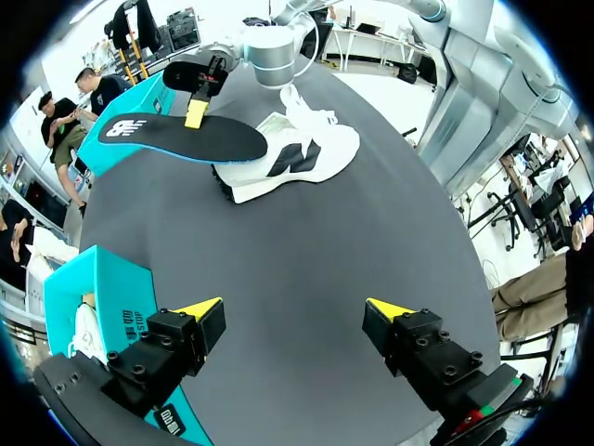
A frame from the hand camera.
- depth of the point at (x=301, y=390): 21.7 centimetres
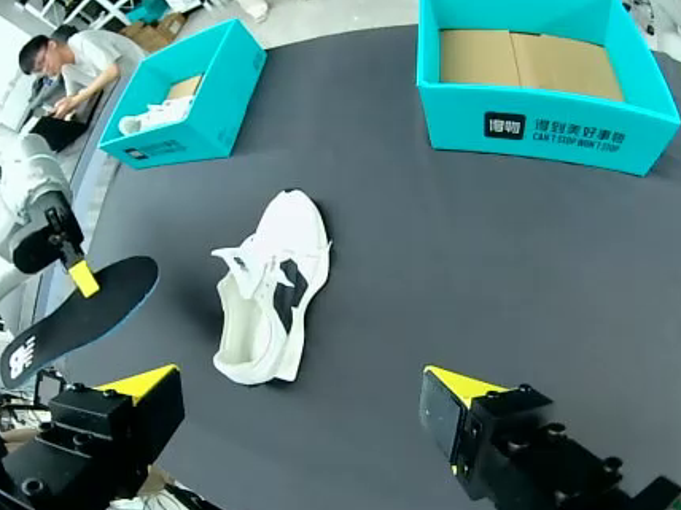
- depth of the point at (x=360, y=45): 60.1 centimetres
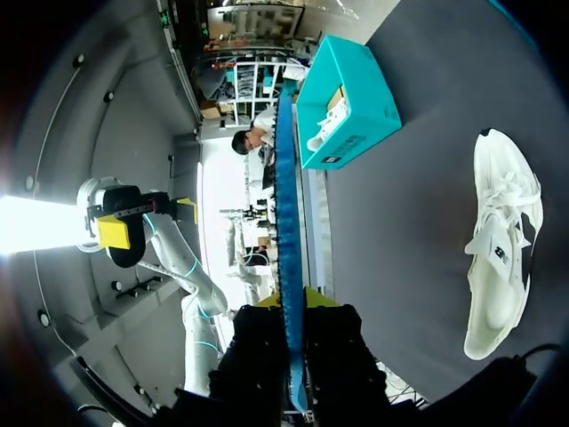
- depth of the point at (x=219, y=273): 442.3 centimetres
